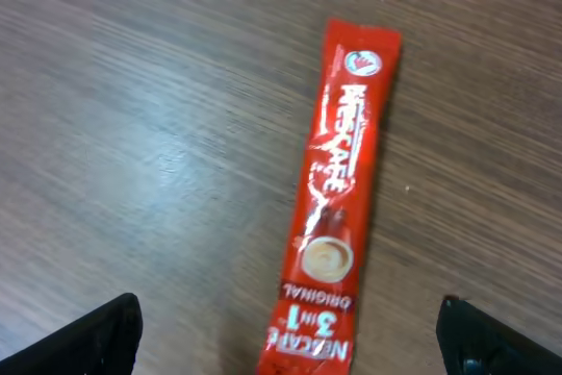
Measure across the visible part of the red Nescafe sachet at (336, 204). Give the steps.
True size ≈ 2.9 cm
Edges: (297, 197), (369, 211)
Size in the image = √((369 − 297)² + (211 − 197)²) = 73 px
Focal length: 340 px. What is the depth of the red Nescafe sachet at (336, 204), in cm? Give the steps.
Distance from the camera = focal length × true size / size in the image = 340 × 2.9 / 73 = 13.5 cm
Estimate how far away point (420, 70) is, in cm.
15.6
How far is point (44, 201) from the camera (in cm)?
15.1
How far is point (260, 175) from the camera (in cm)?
14.8
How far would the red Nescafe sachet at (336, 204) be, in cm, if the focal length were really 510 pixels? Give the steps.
Distance from the camera = focal length × true size / size in the image = 510 × 2.9 / 73 = 20.3 cm
